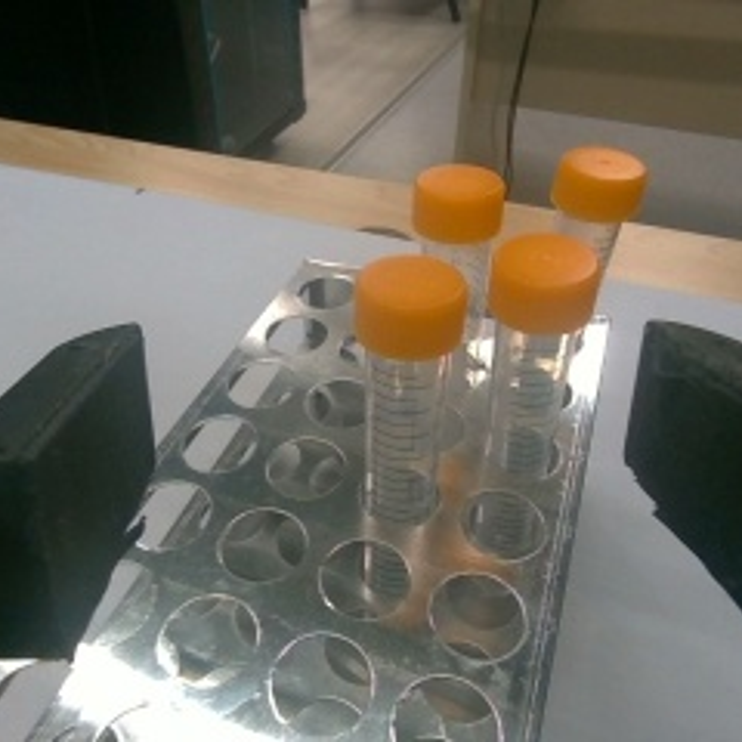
Which is nearer in depth, the orange screw cap near [459, 193] or the orange-capped tube near [545, 273]?
the orange-capped tube

how wide would u say the orange screw cap near [459, 193] is
2.0 cm

